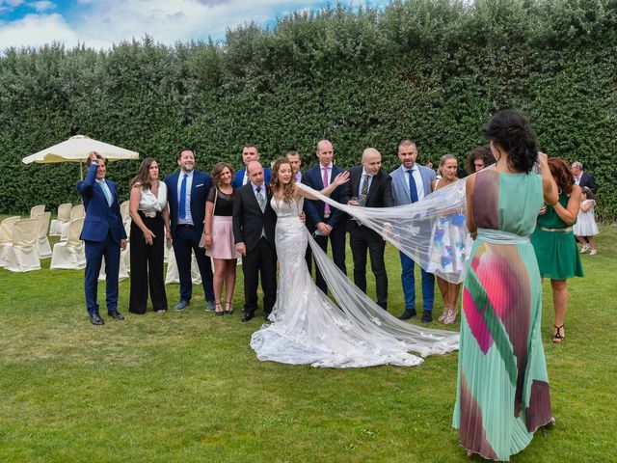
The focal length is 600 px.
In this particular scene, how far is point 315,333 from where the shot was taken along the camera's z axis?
6062 mm

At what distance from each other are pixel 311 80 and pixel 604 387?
12.1 meters

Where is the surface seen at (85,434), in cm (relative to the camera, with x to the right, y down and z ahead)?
(-149, 135, 401)

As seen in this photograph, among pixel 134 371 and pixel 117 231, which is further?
pixel 117 231

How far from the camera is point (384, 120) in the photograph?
1494 centimetres

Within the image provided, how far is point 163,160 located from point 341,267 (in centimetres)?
1149

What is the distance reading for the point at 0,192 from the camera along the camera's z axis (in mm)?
20094

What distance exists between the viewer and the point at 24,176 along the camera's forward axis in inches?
774

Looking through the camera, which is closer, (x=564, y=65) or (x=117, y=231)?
(x=117, y=231)

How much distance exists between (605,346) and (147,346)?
4525 millimetres

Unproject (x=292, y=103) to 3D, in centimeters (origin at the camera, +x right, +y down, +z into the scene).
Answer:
(-41, -332, 1564)

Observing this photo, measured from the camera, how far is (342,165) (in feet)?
50.3

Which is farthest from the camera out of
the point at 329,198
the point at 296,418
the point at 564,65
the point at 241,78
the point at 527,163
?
the point at 241,78

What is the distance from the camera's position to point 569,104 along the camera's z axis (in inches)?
525

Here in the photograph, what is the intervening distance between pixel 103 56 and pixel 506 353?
57.0 feet

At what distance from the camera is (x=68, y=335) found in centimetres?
654

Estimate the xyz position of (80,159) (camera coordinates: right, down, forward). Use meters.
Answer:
(-4.54, -1.43, 11.96)

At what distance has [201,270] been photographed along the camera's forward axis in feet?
25.8

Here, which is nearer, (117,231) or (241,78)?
(117,231)

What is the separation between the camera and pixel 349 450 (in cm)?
373

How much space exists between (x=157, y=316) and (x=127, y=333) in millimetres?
756

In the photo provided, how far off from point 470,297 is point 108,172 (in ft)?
54.5

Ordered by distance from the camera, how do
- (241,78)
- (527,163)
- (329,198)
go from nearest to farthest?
(527,163)
(329,198)
(241,78)
